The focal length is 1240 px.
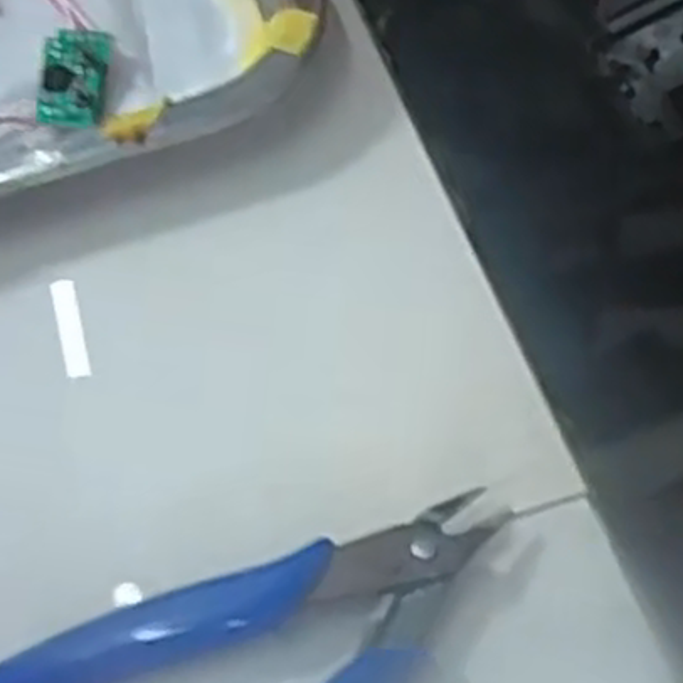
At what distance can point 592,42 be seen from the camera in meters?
0.73

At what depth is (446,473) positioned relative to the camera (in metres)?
0.28

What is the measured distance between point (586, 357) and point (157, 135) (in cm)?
34.2

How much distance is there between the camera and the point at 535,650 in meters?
0.24

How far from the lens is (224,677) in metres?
0.24

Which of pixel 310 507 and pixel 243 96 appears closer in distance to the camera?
pixel 310 507

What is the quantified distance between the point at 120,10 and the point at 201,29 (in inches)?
0.94

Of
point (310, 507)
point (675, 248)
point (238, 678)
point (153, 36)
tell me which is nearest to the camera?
point (238, 678)

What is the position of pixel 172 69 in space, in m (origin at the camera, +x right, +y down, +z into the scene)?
(-0.048, -0.077, 0.348)

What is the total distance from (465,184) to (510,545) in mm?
444

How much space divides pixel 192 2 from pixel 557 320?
31.4 cm

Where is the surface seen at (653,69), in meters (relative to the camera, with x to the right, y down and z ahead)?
(0.185, -0.161, 0.737)

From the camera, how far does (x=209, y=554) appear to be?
27.7cm

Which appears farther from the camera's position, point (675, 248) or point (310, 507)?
point (675, 248)

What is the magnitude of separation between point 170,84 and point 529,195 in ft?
1.21

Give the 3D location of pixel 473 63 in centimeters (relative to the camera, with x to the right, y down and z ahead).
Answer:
(7.6, -16.0, 71.2)

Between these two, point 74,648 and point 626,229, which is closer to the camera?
point 74,648

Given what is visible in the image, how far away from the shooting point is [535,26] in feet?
2.39

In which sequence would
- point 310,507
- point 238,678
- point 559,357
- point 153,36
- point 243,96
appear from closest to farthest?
1. point 238,678
2. point 310,507
3. point 243,96
4. point 153,36
5. point 559,357

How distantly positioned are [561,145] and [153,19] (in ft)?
1.28

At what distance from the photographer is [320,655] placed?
243mm

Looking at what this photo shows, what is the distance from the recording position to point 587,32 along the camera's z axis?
73.5 centimetres

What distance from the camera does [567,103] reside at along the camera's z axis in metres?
0.72
